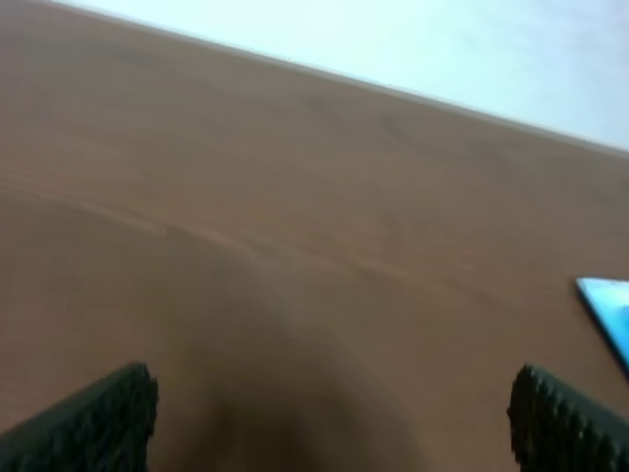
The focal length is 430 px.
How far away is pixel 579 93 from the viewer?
53.1 centimetres

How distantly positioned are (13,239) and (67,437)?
241 mm

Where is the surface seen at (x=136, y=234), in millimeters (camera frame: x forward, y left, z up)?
(283, 115, 1)

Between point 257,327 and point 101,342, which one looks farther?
point 257,327

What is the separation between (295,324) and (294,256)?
57 mm

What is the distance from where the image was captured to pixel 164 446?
19.2cm

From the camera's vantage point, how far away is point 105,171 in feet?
1.065

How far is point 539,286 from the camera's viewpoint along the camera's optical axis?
0.323 meters

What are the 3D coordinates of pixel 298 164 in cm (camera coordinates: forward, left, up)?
(38.4, 1.4, 6.4)

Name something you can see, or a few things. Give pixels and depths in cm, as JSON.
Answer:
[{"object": "plain white wall", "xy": [505, 54], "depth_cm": 51.2}]

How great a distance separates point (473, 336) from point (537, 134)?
0.399m

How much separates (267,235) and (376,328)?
102 millimetres

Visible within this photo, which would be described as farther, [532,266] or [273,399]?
[532,266]

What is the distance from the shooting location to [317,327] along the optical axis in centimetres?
25.6

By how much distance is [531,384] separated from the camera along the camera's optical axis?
0.085 metres

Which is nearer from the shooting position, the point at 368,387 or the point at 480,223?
the point at 368,387

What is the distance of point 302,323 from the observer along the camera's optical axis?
256mm

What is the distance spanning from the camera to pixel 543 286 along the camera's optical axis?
324 mm
